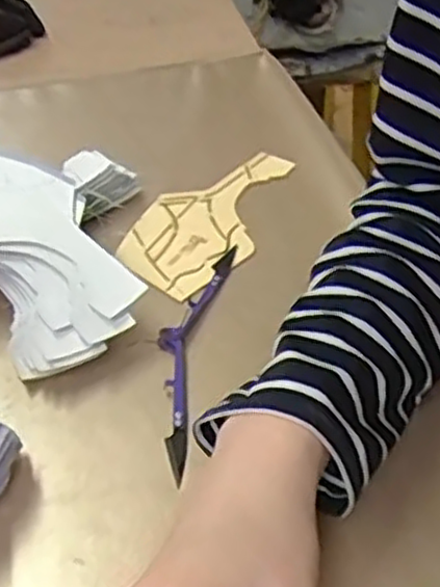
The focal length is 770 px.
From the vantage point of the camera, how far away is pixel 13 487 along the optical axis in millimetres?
369

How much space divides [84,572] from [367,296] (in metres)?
0.184

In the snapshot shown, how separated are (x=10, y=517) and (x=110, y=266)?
156 mm

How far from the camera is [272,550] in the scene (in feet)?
0.869

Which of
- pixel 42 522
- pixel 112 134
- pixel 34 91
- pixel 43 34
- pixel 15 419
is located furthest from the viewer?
pixel 43 34

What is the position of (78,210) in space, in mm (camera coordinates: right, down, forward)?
(-87, -50, 472)

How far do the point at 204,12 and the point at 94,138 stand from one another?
0.299 m

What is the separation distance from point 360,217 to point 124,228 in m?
0.184

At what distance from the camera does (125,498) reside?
0.372 meters

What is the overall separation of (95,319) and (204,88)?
325mm

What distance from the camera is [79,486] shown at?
374 millimetres

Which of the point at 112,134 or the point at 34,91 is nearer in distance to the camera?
the point at 112,134

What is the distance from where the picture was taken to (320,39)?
1.111 meters

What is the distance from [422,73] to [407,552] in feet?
0.724

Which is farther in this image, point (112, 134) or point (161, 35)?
point (161, 35)

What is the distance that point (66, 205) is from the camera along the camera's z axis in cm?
46.7

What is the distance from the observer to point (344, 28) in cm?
112.6

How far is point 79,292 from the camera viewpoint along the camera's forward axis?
0.433m

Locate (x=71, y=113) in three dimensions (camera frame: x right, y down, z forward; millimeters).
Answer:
(-126, -150, 657)

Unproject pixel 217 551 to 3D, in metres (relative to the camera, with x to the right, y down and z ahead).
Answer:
(-0.001, 0.089, 0.258)

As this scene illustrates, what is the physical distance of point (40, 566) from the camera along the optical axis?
1.124 ft

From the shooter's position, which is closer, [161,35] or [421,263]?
[421,263]

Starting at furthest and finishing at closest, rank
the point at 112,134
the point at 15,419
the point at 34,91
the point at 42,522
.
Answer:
1. the point at 34,91
2. the point at 112,134
3. the point at 15,419
4. the point at 42,522
